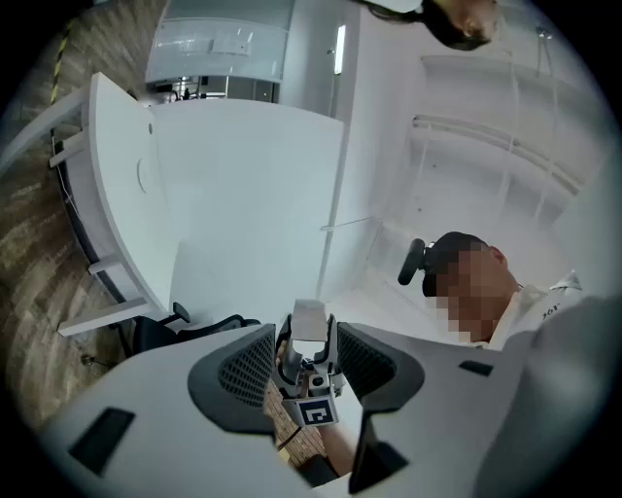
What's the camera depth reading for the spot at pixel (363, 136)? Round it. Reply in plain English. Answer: 4ft, roughly.
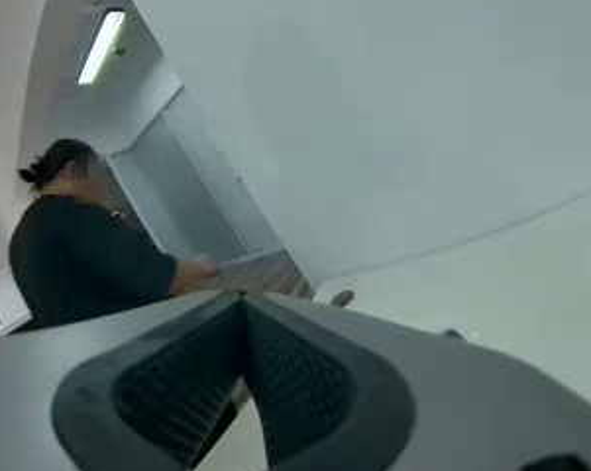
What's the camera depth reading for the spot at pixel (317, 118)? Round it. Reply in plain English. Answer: 2ft, roughly.
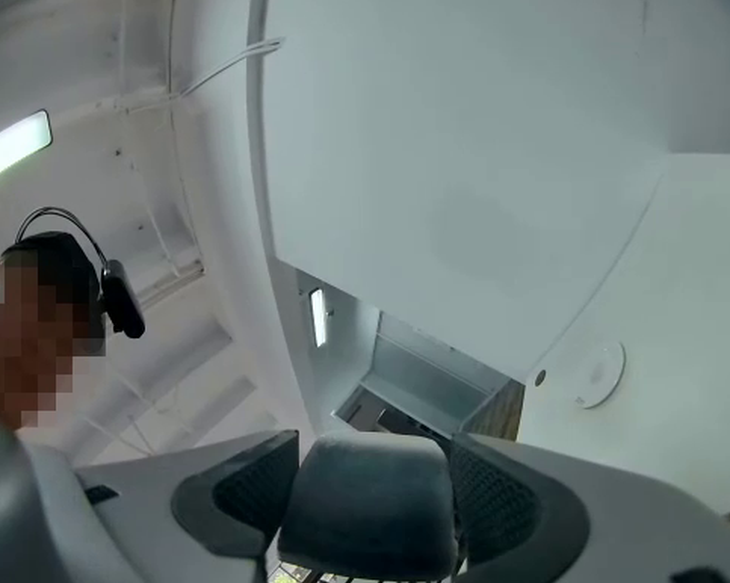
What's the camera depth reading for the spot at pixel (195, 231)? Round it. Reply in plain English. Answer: 6ft, roughly.
